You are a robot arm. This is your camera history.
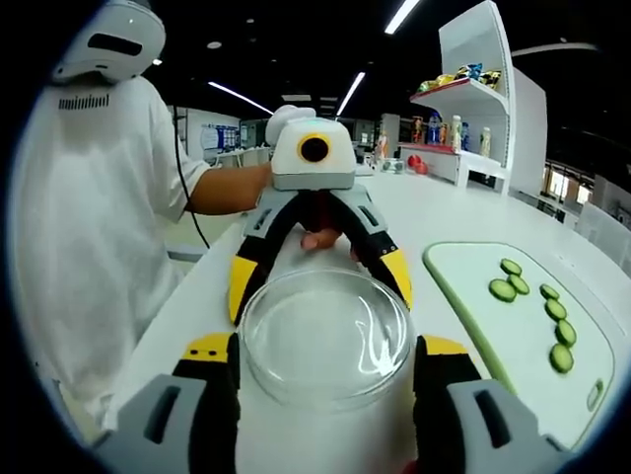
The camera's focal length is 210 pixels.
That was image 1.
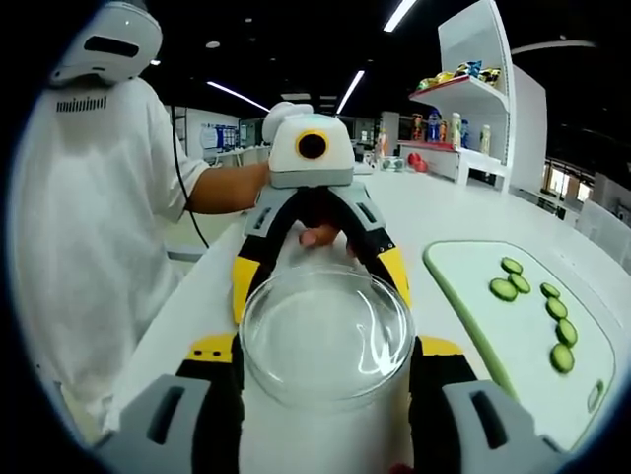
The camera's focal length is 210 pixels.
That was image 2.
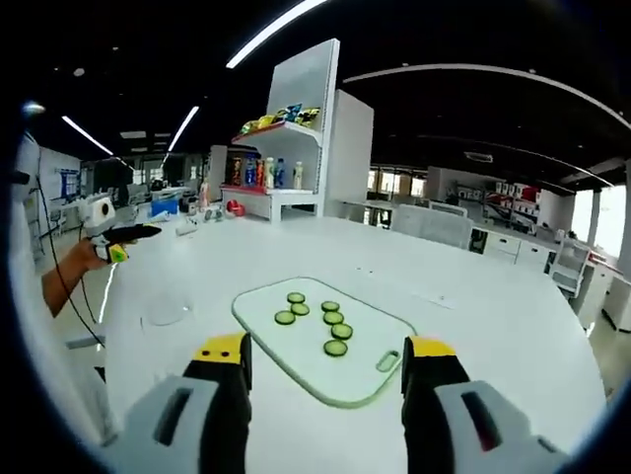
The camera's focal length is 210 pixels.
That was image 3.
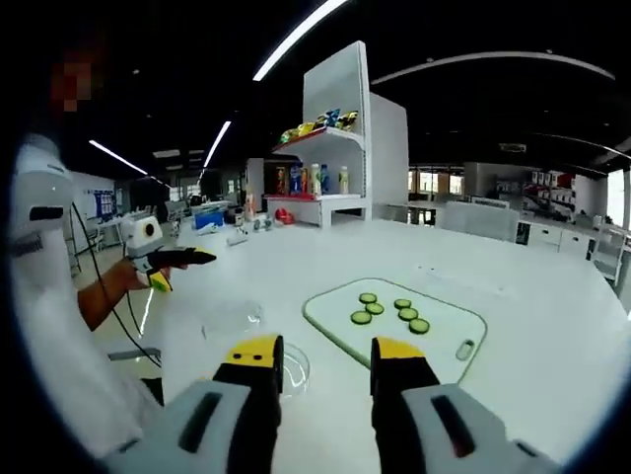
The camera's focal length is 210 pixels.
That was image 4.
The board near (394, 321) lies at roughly 29.3 cm from the camera.
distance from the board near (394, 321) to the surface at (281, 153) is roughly 153.0 cm
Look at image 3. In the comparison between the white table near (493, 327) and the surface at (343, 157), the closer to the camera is the white table near (493, 327).
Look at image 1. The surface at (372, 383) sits 9.2 cm from the camera.
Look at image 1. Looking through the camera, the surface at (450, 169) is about 79.7 cm away.
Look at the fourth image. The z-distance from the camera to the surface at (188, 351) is 21.4 cm.
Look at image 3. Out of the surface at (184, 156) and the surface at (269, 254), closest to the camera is the surface at (269, 254).
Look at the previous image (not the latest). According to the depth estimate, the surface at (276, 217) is 104.4 cm from the camera.
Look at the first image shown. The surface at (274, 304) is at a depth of 14.8 cm.
